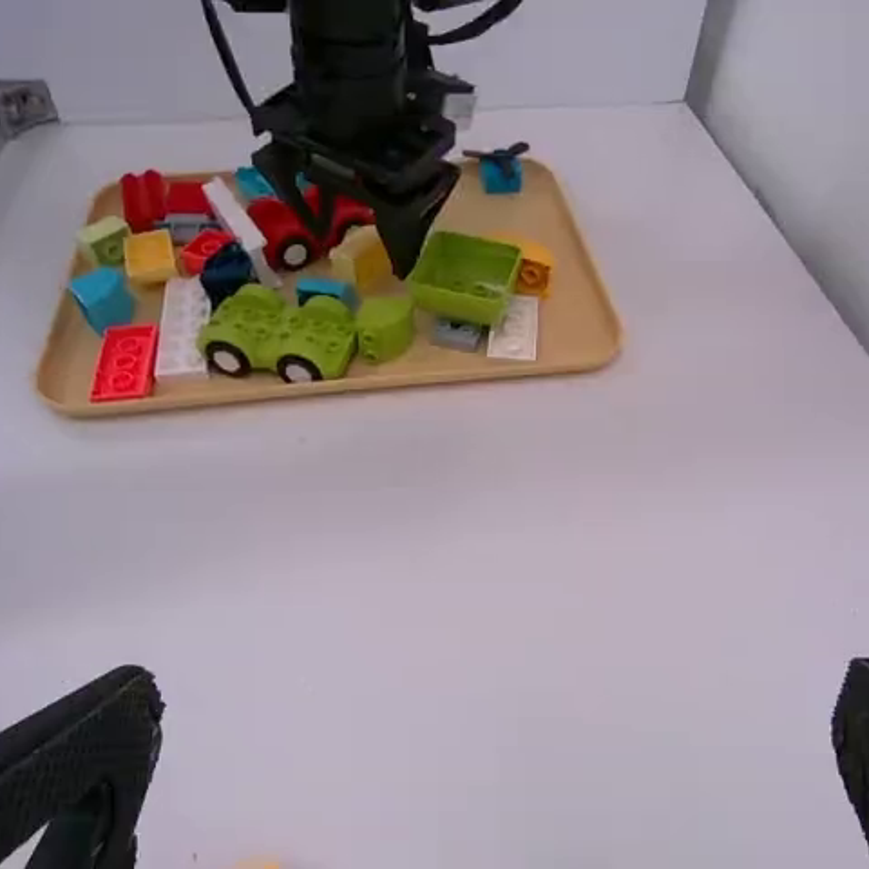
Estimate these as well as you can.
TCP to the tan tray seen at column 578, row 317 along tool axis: 17 inches
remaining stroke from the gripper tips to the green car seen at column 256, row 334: 14 inches
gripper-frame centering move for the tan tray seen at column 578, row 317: right by 2 inches and down by 3 inches
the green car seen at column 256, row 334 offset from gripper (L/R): left by 6 inches
